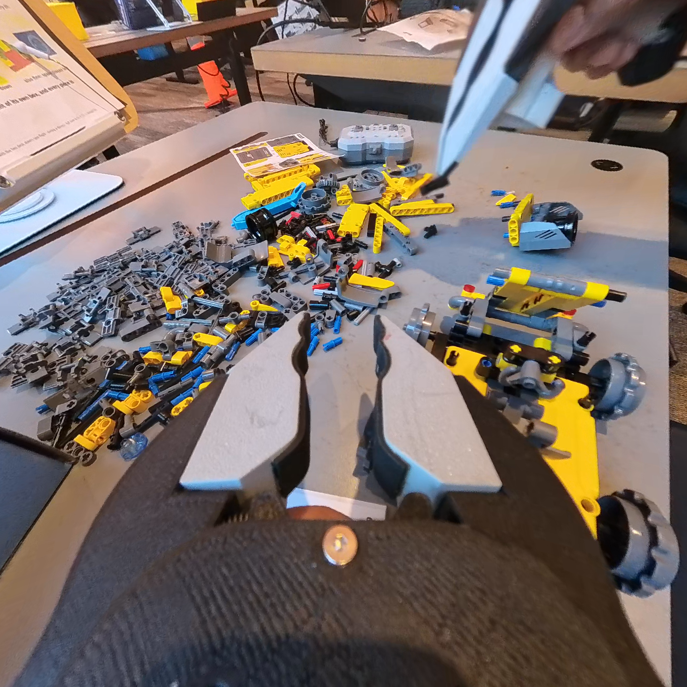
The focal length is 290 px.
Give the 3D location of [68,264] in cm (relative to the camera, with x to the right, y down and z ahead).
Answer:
(-29.5, -8.4, 31.0)

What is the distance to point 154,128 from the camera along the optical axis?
8.764 ft

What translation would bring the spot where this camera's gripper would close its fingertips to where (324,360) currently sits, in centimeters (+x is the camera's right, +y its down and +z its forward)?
(-1.4, 2.8, 6.3)

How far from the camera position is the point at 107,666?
0.038 meters

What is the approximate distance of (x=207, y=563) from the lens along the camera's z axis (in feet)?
0.156

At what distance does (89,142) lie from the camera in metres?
0.335

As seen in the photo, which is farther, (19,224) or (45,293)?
(19,224)

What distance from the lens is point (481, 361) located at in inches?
5.97

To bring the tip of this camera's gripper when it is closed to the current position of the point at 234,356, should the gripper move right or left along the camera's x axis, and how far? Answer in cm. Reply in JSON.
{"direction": "left", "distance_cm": 8.4}

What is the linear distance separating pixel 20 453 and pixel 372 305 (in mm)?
225

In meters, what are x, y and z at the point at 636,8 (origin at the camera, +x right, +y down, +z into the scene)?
(0.166, -0.190, 0.163)

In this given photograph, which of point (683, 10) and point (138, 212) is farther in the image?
point (138, 212)

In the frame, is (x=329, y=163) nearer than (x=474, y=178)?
No

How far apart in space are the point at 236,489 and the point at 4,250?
18.74 inches

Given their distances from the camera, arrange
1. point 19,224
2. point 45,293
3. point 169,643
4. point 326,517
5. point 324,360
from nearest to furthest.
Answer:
point 169,643, point 326,517, point 324,360, point 45,293, point 19,224

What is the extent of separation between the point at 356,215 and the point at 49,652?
33.9 centimetres

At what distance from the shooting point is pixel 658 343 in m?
0.207

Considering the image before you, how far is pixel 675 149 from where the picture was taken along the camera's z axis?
2.060 feet

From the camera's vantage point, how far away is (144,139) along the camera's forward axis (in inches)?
98.81

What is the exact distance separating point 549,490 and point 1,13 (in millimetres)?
618

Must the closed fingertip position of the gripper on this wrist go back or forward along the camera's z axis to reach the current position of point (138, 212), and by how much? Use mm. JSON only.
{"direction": "forward", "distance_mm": 219}

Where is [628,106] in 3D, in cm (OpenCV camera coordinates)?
(40.6, -33.8, 41.0)

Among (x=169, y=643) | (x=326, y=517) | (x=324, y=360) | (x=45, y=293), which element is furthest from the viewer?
(x=45, y=293)

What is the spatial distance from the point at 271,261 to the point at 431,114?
0.496m

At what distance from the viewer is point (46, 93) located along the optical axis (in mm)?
324

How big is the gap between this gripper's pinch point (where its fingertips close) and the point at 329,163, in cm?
37.3

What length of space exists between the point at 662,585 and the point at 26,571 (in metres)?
0.283
